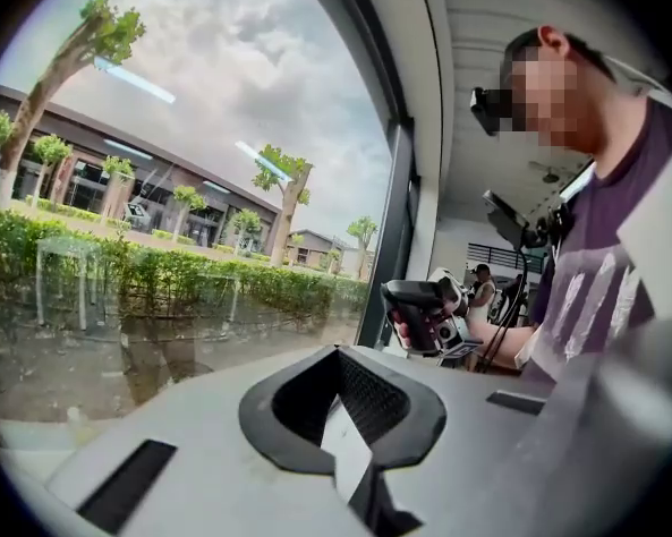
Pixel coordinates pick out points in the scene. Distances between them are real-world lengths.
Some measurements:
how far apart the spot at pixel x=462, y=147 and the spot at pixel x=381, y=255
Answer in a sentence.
Going straight from the spot at pixel x=462, y=147 to the spot at pixel x=381, y=255 covers 1607 millimeters.

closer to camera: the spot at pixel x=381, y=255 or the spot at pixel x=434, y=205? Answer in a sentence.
In this photo, of the spot at pixel x=381, y=255 and the spot at pixel x=434, y=205, the one closer to the camera is the spot at pixel x=381, y=255.

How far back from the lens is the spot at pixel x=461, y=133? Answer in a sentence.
Measured from the camera, the spot at pixel x=461, y=133 is 1157 millimeters away.

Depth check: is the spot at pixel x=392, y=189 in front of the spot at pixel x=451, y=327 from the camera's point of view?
No

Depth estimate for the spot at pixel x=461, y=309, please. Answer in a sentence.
From the lens, the spot at pixel x=461, y=309 is about 227 millimeters away.

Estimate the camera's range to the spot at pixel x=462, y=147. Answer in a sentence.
The distance between the lens and the spot at pixel x=462, y=147 is 1315 millimeters.

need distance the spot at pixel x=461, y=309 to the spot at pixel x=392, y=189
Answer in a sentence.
The spot at pixel x=461, y=309 and the spot at pixel x=392, y=189 are 1024 millimeters apart.

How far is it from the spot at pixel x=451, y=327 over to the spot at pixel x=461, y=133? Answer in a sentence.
The straight-line distance between the spot at pixel x=451, y=327 and the spot at pixel x=461, y=133 is 1979 millimeters.

